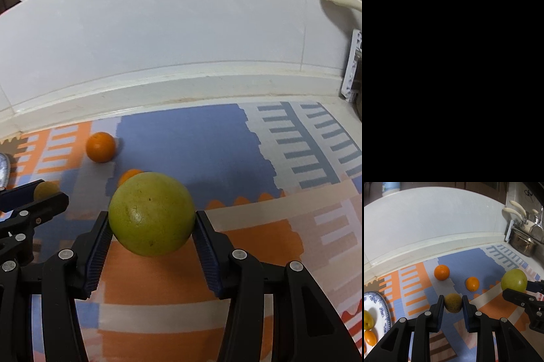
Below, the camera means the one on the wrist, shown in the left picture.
The real-world width of the green fruit seen at 152,213 is close to 4.5 cm.
The z-distance from the camera to the green fruit seen at 152,213 is 9.0 cm.
